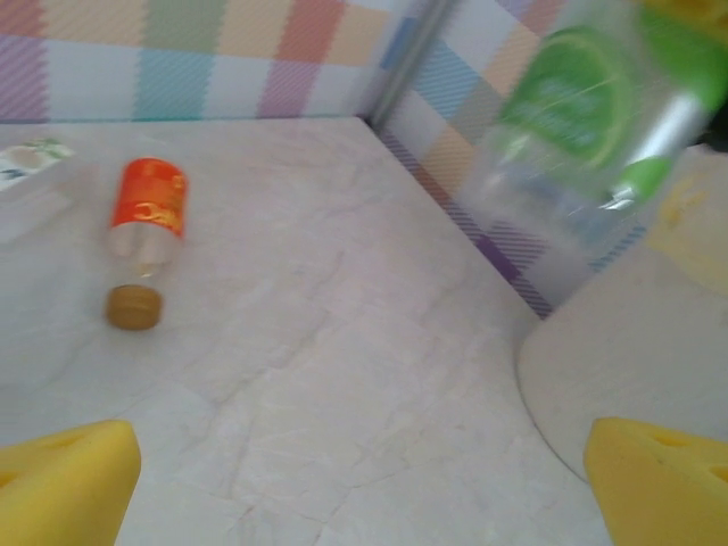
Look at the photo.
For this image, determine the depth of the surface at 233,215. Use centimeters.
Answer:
It's about 48.9 cm away.
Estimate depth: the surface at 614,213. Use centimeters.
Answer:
14.1 cm.
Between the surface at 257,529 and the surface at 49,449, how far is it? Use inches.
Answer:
Around 10.9 in, point to point.
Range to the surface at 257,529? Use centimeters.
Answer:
I'd estimate 30.8 cm.
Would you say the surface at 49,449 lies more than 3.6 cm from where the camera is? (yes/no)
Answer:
yes
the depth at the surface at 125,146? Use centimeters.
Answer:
47.9 cm or so.
